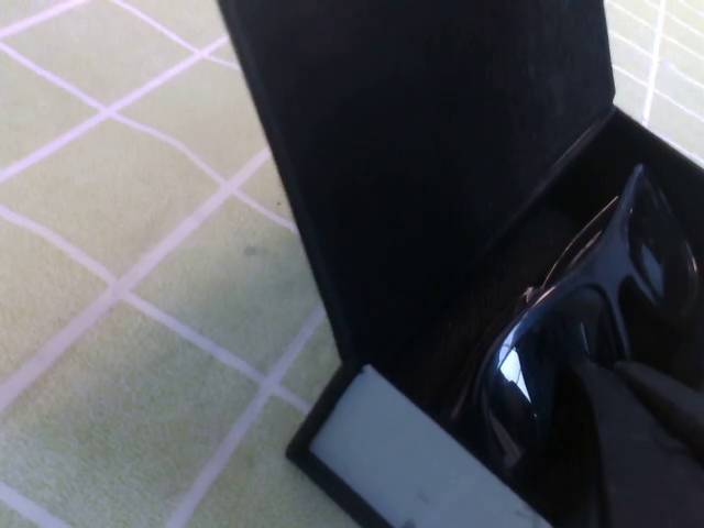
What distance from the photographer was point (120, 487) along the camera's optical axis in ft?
0.392

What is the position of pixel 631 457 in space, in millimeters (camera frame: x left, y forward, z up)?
(-27, 64, -18)

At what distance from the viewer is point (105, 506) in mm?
117

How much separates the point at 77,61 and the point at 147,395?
10.5 cm

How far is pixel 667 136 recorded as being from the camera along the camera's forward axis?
309mm

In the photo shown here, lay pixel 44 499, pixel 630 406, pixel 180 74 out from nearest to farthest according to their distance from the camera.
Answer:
pixel 630 406, pixel 44 499, pixel 180 74

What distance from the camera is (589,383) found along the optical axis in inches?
3.73

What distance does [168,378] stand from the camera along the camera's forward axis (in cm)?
13.6

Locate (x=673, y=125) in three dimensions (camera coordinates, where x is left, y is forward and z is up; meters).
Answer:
(-0.156, 0.321, 0.070)

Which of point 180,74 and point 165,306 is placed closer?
point 165,306

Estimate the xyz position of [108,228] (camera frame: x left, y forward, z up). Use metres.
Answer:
(0.055, 0.153, 0.010)

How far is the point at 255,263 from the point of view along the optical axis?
0.164 meters

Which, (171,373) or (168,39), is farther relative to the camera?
(168,39)

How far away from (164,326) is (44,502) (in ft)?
0.139

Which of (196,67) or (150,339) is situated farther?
(196,67)

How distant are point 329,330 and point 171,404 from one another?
0.042m

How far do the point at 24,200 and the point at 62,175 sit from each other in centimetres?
1.2

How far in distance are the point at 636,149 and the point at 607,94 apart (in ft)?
0.065

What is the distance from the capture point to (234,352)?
14.6 centimetres

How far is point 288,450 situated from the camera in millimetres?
135

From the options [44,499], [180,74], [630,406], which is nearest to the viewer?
[630,406]

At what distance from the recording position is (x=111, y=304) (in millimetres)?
141

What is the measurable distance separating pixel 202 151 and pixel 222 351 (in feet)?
0.209
